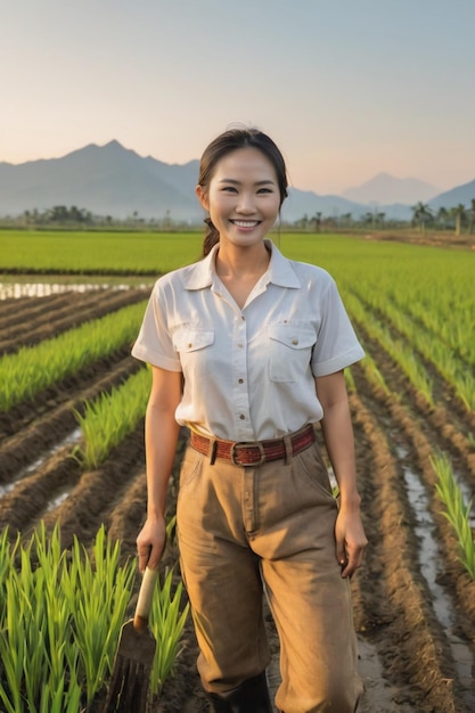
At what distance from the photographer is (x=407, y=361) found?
695cm

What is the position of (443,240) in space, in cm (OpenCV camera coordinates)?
(1133, -635, 4331)

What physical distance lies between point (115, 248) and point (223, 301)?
25315 millimetres

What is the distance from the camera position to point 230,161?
1.68m

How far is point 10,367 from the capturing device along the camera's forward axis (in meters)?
6.18

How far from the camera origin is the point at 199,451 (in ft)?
5.81

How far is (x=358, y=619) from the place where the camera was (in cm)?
288

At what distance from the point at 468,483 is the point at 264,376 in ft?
10.1

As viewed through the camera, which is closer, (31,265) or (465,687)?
(465,687)

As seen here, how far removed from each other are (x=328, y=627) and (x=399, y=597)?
1.51 metres

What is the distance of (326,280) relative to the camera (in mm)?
1725

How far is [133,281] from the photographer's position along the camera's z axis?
17609mm

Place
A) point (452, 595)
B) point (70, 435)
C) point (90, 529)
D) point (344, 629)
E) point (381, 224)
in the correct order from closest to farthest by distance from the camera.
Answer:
point (344, 629)
point (452, 595)
point (90, 529)
point (70, 435)
point (381, 224)

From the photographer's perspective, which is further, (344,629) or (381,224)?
(381,224)

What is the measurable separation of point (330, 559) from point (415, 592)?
1.45 m

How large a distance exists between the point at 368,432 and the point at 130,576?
3.38 metres

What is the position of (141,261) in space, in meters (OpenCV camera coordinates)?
(-2.53, -2.52, 20.86)

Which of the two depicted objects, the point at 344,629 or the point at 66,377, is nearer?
the point at 344,629

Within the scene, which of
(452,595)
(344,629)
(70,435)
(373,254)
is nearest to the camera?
(344,629)

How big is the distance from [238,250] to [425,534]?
7.74ft

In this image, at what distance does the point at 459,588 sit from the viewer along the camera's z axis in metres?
3.11

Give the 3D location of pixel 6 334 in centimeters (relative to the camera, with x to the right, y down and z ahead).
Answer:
(-273, -26, 931)

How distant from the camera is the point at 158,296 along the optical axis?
70.5 inches
